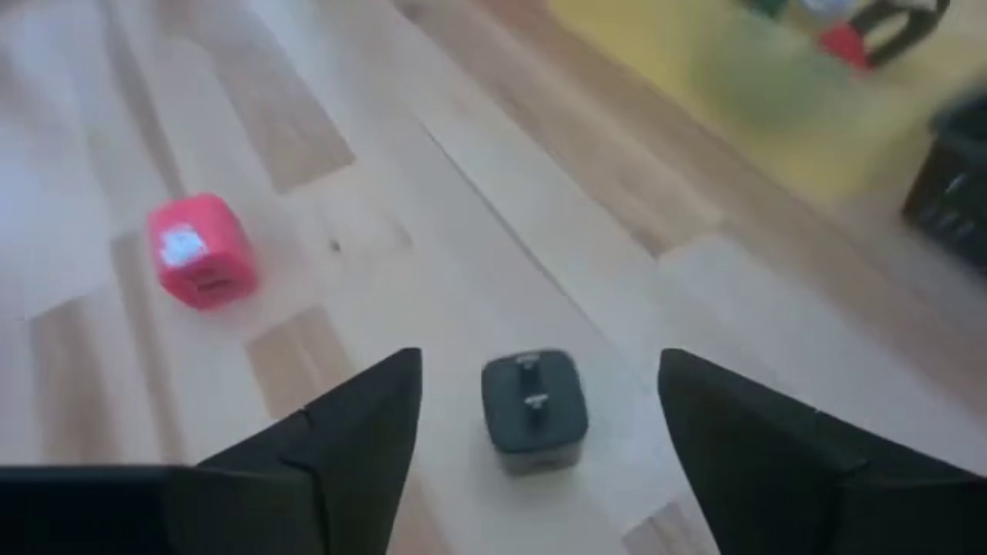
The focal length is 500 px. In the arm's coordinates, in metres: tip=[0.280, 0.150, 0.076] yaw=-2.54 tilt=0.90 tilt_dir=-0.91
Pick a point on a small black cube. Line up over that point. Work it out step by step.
Small black cube: at (532, 390)
Where the gripper would land: (541, 427)
Offset right in the image: about -0.002 m
Offset up in the image: about 0.011 m
Image right, in the arm's axes = (cos(yaw), sin(yaw)) = (cos(-2.54), sin(-2.54)) = (-0.824, -0.566)
Image up, in the arm's axes = (-sin(yaw), cos(yaw)) = (0.566, -0.824)
Move = offset right * image right + offset up * image up = -0.002 * (-0.824, -0.566) + 0.011 * (0.566, -0.824) = (0.008, -0.008) m
New position = tip + move = (0.280, 0.150) + (0.008, -0.008) = (0.288, 0.142) m
Length of the move = sqrt(0.008^2 + (-0.008)^2) = 0.011 m
Lined up before the move (within 0.02 m)? 0.011 < 0.02, so yes
